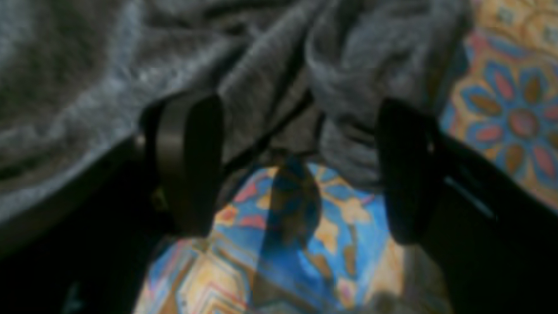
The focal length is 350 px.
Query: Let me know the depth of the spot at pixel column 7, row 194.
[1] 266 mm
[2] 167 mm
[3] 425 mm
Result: 2
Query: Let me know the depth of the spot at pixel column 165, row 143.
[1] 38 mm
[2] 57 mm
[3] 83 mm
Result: 3
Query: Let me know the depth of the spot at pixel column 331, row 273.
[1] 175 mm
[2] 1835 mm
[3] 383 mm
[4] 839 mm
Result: 1
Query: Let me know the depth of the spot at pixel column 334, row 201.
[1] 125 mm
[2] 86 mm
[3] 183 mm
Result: 3
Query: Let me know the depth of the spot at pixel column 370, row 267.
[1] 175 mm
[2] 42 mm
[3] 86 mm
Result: 1
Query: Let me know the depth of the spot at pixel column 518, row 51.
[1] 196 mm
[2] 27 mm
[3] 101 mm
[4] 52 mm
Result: 1
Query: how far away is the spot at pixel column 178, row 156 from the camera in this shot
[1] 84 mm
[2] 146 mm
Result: 1
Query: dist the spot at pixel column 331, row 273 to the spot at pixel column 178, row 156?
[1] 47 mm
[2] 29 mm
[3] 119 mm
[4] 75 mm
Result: 3
